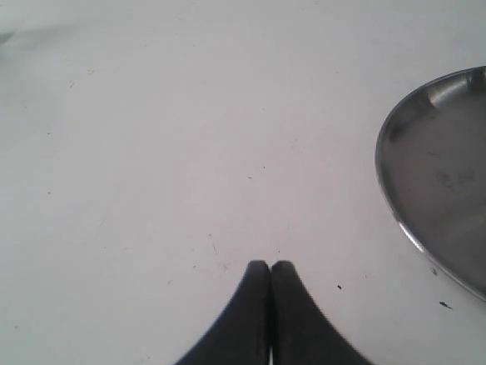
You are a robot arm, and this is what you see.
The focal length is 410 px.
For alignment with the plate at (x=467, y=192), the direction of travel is right.
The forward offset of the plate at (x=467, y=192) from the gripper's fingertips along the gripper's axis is 16.2 centimeters.
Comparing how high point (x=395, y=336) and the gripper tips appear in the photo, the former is lower.
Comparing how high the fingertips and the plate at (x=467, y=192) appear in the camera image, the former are lower.
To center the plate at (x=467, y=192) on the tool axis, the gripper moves 13.7 centimeters to the right and 3.4 centimeters down.
